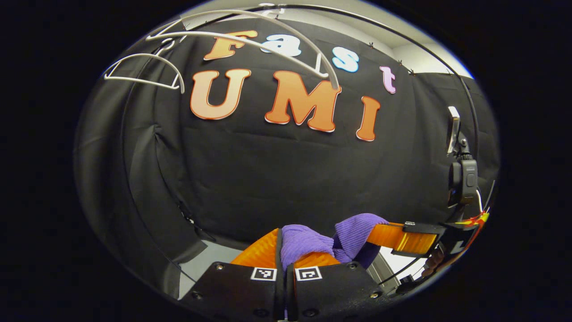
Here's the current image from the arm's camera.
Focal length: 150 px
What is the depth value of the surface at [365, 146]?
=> 64 centimetres
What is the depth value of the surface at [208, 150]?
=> 66 centimetres
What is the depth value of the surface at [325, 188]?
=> 73 centimetres
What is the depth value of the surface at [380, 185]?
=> 65 centimetres
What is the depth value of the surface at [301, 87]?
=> 59 centimetres
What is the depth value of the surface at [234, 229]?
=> 80 centimetres
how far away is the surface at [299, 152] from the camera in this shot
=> 69 centimetres
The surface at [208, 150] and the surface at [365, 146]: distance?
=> 81 centimetres
